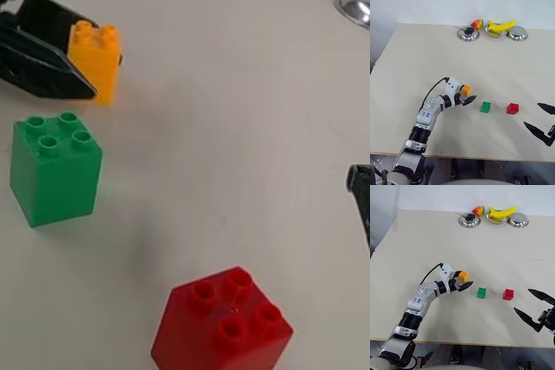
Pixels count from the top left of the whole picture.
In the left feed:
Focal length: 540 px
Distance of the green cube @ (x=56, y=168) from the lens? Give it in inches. It's 9.1 inches away.
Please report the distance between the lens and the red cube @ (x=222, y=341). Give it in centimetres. The camera is 17.8 centimetres from the red cube @ (x=222, y=341).
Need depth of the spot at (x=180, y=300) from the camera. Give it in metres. 0.189 metres from the camera.
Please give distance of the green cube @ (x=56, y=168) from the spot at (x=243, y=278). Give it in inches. Just about 3.6 inches.
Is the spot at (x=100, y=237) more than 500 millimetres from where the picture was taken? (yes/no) No.
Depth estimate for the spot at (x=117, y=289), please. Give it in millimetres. Approximately 237 millimetres.
